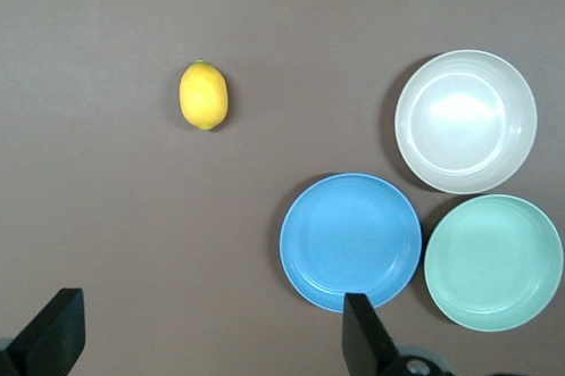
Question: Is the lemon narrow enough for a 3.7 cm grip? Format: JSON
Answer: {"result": false}

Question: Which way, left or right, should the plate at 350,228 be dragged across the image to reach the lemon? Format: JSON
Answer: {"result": "left"}

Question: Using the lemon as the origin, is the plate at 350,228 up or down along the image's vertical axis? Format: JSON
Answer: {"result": "down"}

